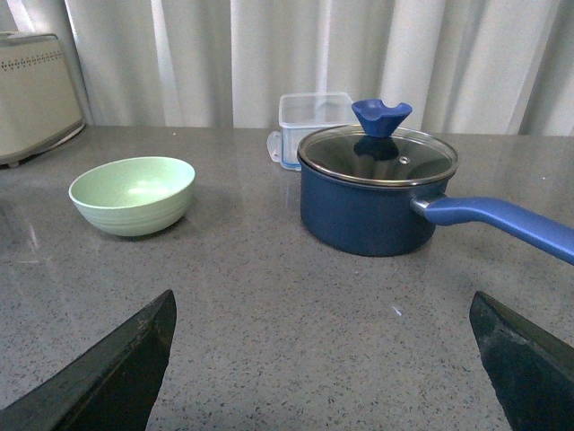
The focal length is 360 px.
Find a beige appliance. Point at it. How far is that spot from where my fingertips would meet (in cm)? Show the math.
Where the fingertips would meet: at (315, 300), depth: about 10.0 cm
Beige appliance: at (40, 114), depth: about 63.2 cm
Ahead = object depth - fingertip depth = 63.2 - 10.0 = 53.2 cm
Right of the fingertips: about -44.9 cm
Down from the fingertips: about -21.1 cm
Straight-line distance = sqrt(ahead^2 + right^2 + down^2) = sqrt(53.2^2 + (-44.9)^2 + (-21.1)^2) = 72.7 cm
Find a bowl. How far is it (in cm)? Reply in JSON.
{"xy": [136, 197], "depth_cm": 46.4}
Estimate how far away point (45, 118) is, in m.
0.643
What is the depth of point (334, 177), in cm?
34.3
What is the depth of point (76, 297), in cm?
32.4
